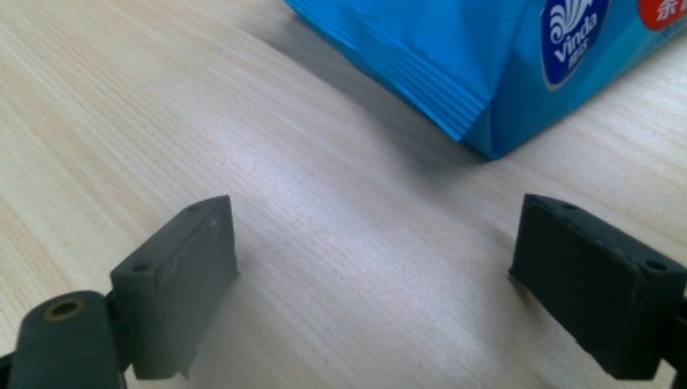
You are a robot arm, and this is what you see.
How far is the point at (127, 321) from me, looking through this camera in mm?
59 mm
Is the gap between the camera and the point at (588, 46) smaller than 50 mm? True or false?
False
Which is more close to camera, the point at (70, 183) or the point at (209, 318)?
The point at (209, 318)
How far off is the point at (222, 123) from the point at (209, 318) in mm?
75 mm
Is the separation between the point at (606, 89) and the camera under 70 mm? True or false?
False
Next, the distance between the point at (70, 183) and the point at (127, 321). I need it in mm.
86 mm
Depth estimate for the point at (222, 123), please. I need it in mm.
129 mm
